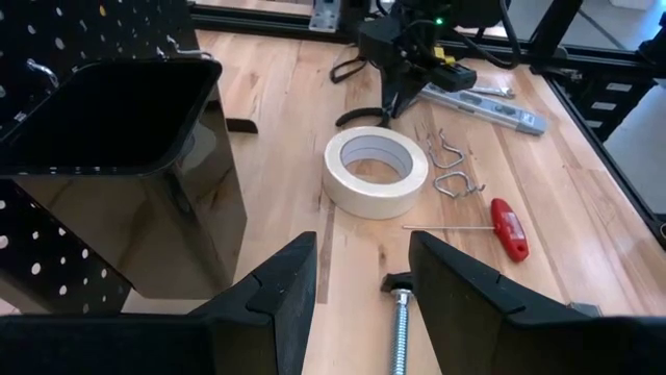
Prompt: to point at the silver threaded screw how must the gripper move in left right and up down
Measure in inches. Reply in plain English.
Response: 1.7 in right and 5.6 in down, roughly.

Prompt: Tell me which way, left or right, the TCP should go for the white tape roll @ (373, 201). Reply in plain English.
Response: Going by the photo, right.

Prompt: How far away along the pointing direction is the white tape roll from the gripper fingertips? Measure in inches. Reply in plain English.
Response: About 8.6 in.

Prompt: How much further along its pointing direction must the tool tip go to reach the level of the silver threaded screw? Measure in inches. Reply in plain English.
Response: 4.9 in along the approach axis.

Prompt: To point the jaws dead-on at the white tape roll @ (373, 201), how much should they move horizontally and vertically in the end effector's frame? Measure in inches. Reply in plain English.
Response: Shift 1.0 in right and 2.8 in down.

